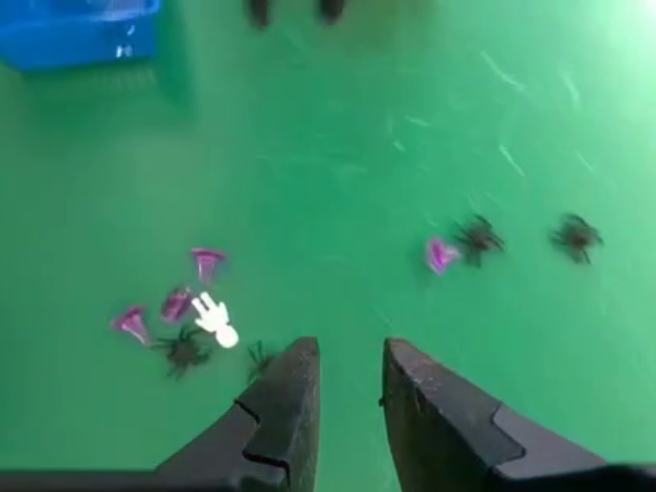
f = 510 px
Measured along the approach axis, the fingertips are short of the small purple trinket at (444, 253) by 21.6 cm.
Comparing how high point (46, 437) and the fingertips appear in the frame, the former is lower.
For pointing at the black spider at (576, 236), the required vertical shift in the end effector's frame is down.
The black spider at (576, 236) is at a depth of 33.7 cm.
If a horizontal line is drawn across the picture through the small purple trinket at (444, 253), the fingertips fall below it.
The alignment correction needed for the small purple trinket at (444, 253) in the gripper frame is 7.2 cm right and 4.2 cm down.
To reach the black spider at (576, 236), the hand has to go right.
